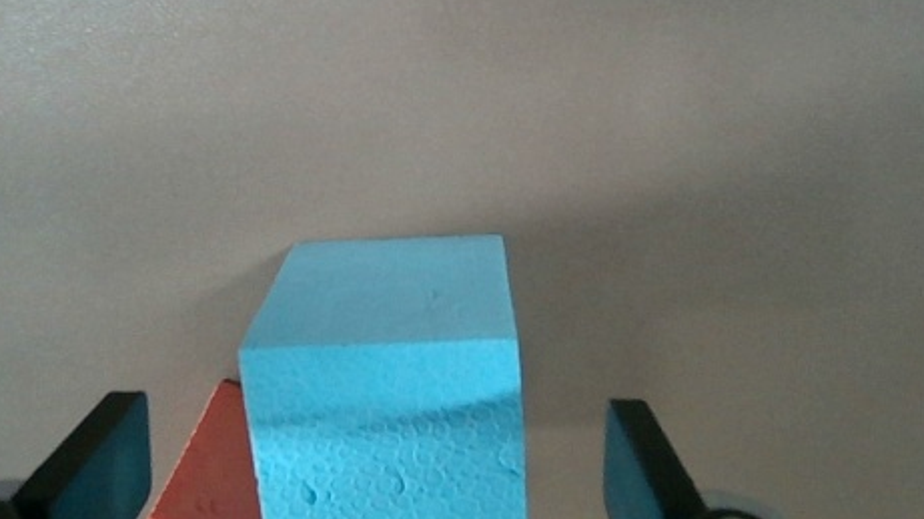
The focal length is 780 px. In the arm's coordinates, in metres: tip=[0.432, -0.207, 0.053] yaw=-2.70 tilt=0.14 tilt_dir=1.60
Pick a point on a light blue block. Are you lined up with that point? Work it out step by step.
Light blue block: pixel (377, 357)
Where the gripper would land: (378, 436)
Error right in the image ≈ 0.001 m
Error up in the image ≈ 0.018 m
Image right, in the arm's axes = (cos(yaw), sin(yaw)) = (cos(-2.70), sin(-2.70)) = (-0.904, -0.427)
Image up, in the arm's axes = (-sin(yaw), cos(yaw)) = (0.427, -0.904)
Move = error right × image right + error up × image up = 0.001 × (-0.904, -0.427) + 0.018 × (0.427, -0.904) = (0.007, -0.017) m
Goal = tip + move = (0.432, -0.207) + (0.007, -0.017) = (0.439, -0.224) m
Length of the move = √(0.007² + (-0.017)²) = 0.018 m
Lined up (within 0.02 m)? 0.018 < 0.02, so yes
